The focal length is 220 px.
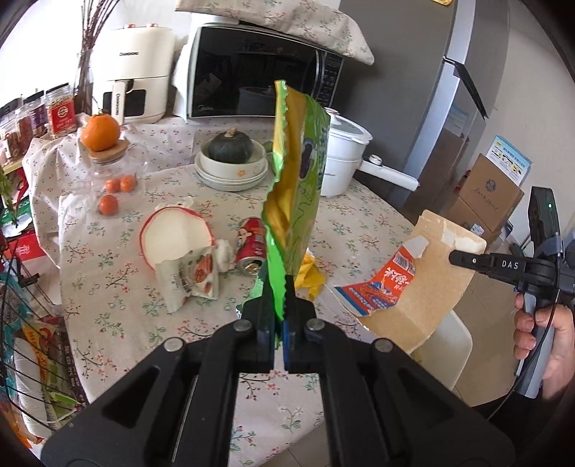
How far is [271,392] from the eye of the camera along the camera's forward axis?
20.7cm

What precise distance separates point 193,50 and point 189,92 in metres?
0.108

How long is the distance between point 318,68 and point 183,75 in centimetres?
36.9

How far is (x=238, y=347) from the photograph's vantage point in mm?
67

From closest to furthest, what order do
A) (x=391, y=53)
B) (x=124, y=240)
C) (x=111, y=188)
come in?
1. (x=124, y=240)
2. (x=111, y=188)
3. (x=391, y=53)

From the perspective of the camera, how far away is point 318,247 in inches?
16.10

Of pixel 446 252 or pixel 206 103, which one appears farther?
pixel 206 103

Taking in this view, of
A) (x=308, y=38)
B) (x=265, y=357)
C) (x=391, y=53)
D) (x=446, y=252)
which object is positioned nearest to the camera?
(x=265, y=357)

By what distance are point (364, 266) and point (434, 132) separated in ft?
1.622

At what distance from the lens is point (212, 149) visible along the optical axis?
439 mm

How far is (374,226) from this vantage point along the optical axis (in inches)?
19.76

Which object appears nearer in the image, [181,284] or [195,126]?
[181,284]

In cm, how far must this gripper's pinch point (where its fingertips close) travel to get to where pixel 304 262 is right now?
19.4

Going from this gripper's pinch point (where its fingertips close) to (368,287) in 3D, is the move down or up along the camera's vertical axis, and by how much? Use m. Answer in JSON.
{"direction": "down", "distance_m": 0.048}

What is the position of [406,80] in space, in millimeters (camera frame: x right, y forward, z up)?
(425, 519, 483)

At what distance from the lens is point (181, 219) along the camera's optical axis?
1.074ft

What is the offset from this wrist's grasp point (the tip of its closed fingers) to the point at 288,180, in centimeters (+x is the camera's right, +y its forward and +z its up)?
(0.4, -4.9, 5.2)

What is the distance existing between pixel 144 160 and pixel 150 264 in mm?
350

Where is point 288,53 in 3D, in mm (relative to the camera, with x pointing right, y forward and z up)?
(28, 459, 463)

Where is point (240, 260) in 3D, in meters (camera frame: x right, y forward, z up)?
(-0.053, 0.307, -0.049)

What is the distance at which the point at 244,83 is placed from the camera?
0.479 metres

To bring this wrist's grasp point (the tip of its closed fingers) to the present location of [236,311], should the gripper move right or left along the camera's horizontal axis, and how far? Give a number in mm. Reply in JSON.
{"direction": "left", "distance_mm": 56}

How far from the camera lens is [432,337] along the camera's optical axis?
41.1 centimetres

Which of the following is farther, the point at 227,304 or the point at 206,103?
the point at 206,103

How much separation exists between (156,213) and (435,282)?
0.415 metres

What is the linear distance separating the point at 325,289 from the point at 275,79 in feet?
1.772

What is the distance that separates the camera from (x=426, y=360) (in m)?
0.386
